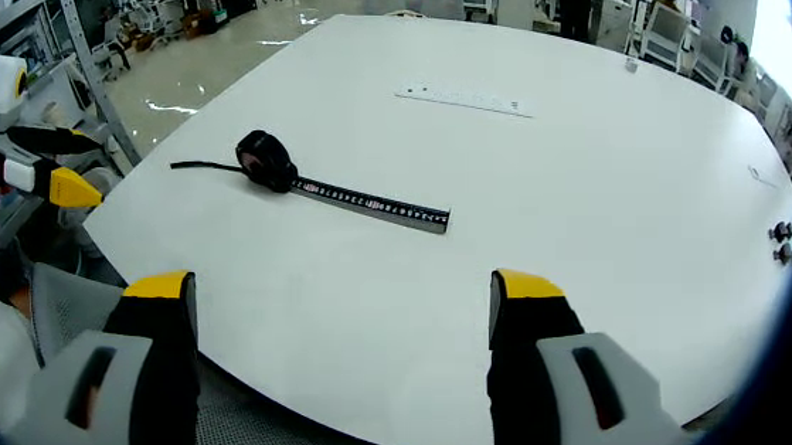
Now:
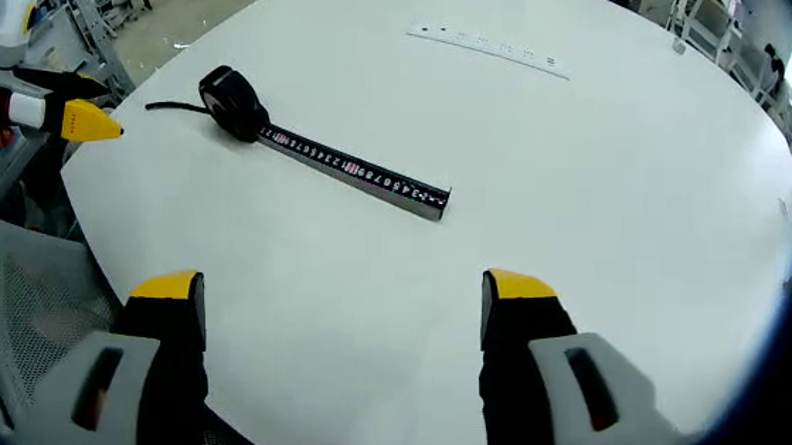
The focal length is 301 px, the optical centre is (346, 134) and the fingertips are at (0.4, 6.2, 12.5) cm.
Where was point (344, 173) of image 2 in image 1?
[368, 209]
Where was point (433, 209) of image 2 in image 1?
[439, 226]
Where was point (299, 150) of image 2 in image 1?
[328, 196]
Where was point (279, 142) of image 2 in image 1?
[310, 190]
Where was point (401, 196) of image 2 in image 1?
[414, 219]
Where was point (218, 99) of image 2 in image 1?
[258, 158]
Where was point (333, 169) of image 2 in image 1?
[358, 206]
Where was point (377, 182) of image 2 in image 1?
[394, 212]
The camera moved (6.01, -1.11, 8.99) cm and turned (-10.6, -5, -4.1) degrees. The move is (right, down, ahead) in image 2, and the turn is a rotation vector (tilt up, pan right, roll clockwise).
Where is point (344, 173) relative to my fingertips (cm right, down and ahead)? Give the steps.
Match in image 1: (368, 209)
Lens distortion: small
Without the rotation = (368, 209) rotated by (10.6, 5, 4.1) degrees = (390, 155)
Disparity in x = 390 - 344 = 46 px
Pixels from centre = 390 - 346 = 44 px
Depth = (focal length · move right - pixels from centre · move ahead) / disparity = (301 · 6.01 - 44 · 8.99) / 46 = (1809.01 - 395.56) / 46 = 1413.45 / 46 = 30.7 cm
Right of the camera = (x - centre x) · depth / focal length = (344 - 346) · 30.7 / 301 = -0.2 cm
Down from the camera = (y - centre y) · depth / focal length = (173 - 134) · 30.7 / 301 = 4.0 cm
From the fingertips = (right, down, depth) - fingertips = (-0.2, 4.0, 30.7) - (0.4, 6.2, 12.5) = (-0.6, -2.2, 18.2) cm
Between the fingers? no
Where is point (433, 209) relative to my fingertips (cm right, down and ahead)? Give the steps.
Match in image 1: (439, 226)
Lens distortion: too large to triangulate
Estimated depth ≈ 25.7 cm
Right of the camera ≈ 7.8 cm
Down from the camera ≈ 6.7 cm
From the fingertips = (right, down, depth) - fingertips = (7.8, 6.7, 25.7) - (0.4, 6.2, 12.5) = (7.4, 0.5, 13.2) cm
Between the fingers? no
